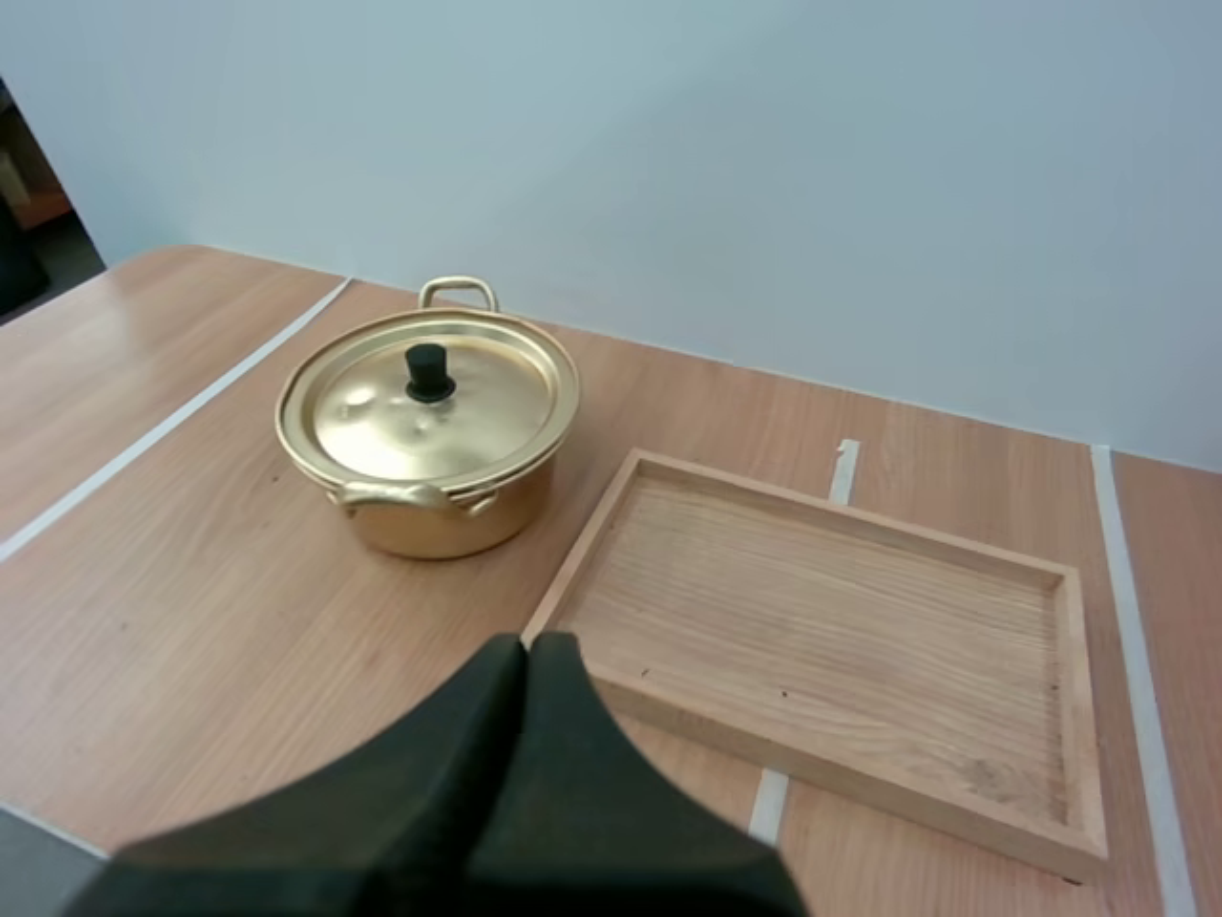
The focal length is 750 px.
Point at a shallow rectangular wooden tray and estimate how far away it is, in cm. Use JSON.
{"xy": [871, 658], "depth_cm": 37.6}
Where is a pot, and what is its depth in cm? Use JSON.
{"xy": [430, 419], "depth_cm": 40.5}
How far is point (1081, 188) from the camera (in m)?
0.418
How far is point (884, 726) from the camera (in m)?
0.349
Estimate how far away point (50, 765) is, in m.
0.337
